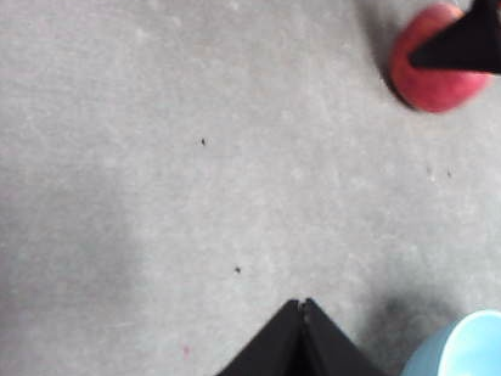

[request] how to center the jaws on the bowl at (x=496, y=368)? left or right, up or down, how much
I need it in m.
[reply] 0.123 metres to the right, then 0.148 metres down.
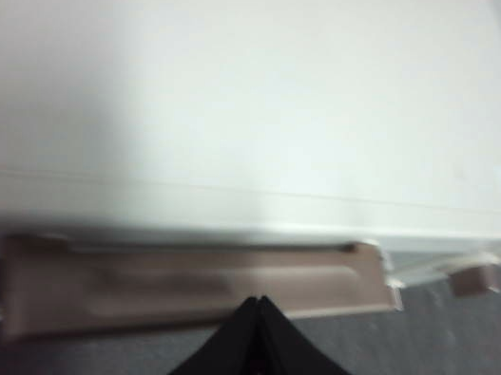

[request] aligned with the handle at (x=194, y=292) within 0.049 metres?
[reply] Yes.
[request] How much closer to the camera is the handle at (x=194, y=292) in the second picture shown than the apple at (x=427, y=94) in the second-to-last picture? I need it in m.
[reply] 0.274 metres.
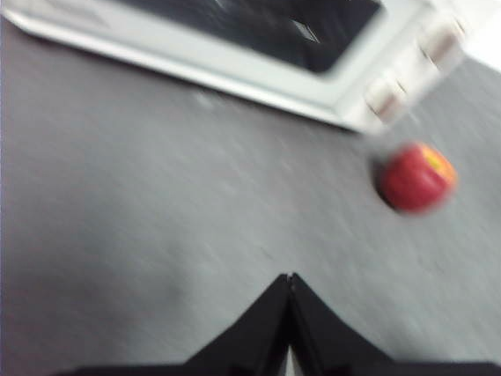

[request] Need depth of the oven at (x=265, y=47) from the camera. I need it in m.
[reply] About 0.352 metres.
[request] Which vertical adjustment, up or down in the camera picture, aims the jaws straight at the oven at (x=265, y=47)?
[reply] Up.
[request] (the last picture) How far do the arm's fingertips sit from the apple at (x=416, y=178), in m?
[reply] About 0.327 metres.
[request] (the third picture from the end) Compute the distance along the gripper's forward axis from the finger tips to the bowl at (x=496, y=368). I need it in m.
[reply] About 0.186 metres.
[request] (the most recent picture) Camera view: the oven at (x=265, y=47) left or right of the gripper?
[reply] Left.
